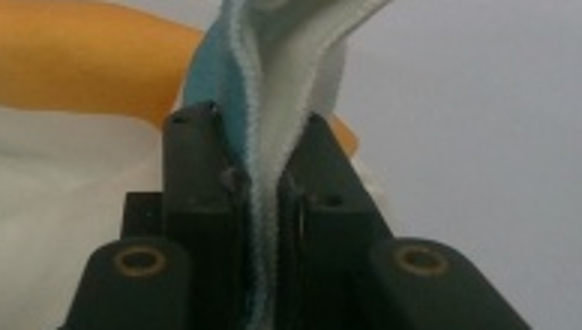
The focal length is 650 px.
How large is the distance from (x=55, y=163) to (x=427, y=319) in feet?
0.542

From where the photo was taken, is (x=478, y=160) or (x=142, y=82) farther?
(x=478, y=160)

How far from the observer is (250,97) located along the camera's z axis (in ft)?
0.314

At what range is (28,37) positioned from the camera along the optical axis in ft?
0.608

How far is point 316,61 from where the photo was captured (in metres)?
0.100

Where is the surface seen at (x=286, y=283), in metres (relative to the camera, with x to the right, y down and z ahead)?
(-0.001, 0.015, 0.087)

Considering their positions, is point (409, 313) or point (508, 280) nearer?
point (409, 313)

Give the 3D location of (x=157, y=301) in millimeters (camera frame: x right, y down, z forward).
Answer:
(-14, 14, 67)

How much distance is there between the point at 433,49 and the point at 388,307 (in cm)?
17.1

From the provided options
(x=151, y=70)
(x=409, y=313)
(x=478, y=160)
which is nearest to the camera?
(x=409, y=313)

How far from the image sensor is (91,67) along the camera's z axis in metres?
0.190

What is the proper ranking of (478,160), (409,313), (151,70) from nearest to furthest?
(409,313) → (151,70) → (478,160)

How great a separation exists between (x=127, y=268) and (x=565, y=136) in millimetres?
183

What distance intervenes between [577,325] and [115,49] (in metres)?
0.155

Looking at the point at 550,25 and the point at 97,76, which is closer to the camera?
the point at 97,76

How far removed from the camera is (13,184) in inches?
7.92

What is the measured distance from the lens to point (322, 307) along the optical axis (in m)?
0.083

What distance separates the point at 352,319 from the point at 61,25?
14.2 centimetres

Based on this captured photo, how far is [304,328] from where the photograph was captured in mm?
83

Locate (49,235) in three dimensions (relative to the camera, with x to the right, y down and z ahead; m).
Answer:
(-0.076, 0.022, 0.197)

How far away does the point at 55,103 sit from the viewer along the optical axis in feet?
0.661

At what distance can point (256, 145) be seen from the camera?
95mm

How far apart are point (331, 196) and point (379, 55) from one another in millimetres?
150
